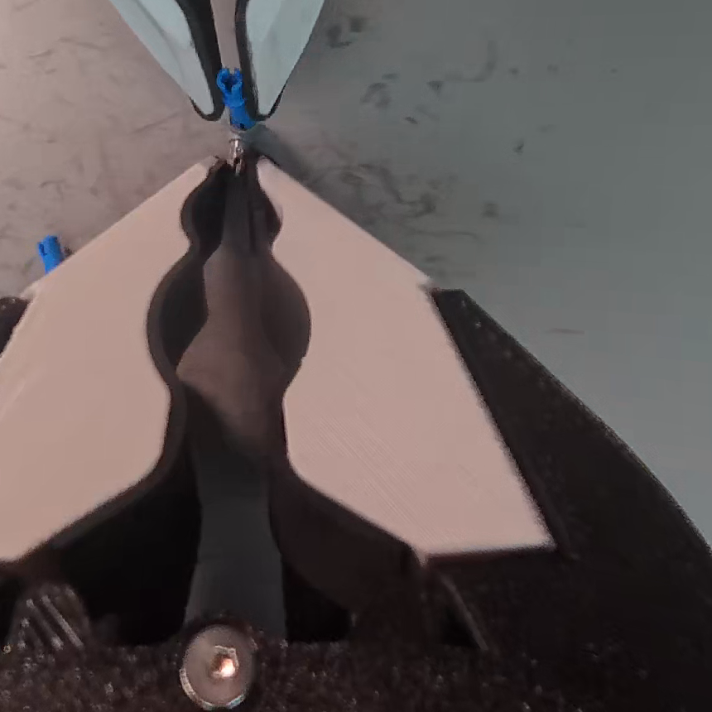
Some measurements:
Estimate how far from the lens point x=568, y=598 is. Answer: 3 in
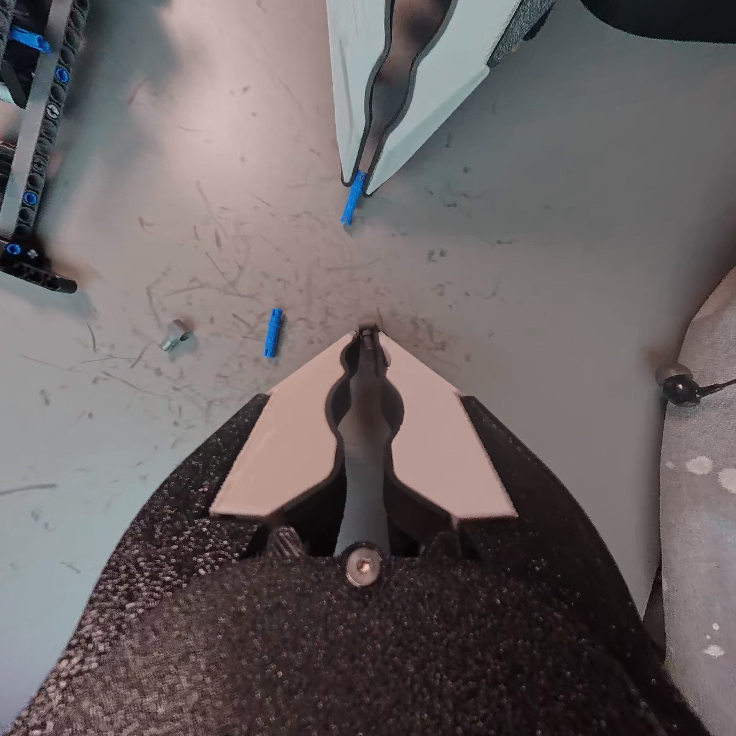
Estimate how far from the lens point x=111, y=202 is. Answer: 6 in
